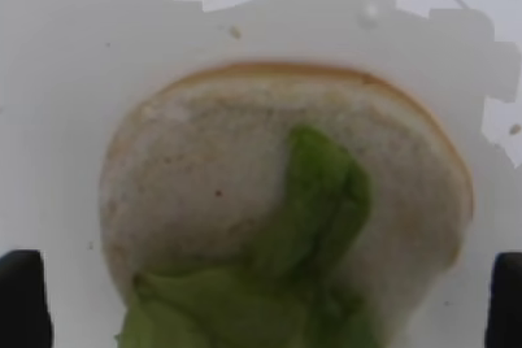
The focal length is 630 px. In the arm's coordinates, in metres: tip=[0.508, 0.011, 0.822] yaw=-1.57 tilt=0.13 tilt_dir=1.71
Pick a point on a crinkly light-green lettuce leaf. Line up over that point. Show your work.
Crinkly light-green lettuce leaf: at (274, 347)
Spot straight below the gripper: (281, 236)
Error right in the picture ≈ 0.000 m
Error up in the picture ≈ -0.021 m
Picture right, in the arm's axes = (cos(yaw), sin(yaw)) = (cos(-1.57), sin(-1.57)) = (0.001, -1.000)
Picture up, in the arm's axes = (-sin(yaw), cos(yaw)) = (1.000, 0.001)
Move = error right * picture right + error up * picture up = 0.000 * (0.001, -1.000) + (-0.021) * (1.000, 0.001) = (-0.021, 0.000) m
Target = tip + move = (0.508, 0.011) + (-0.021, 0.000) = (0.487, 0.011) m
Length of the move = sqrt((-0.021)^2 + 0.000^2) = 0.021 m
Lined up before the move (within 0.02 m)? 0.021 >= 0.02, so no
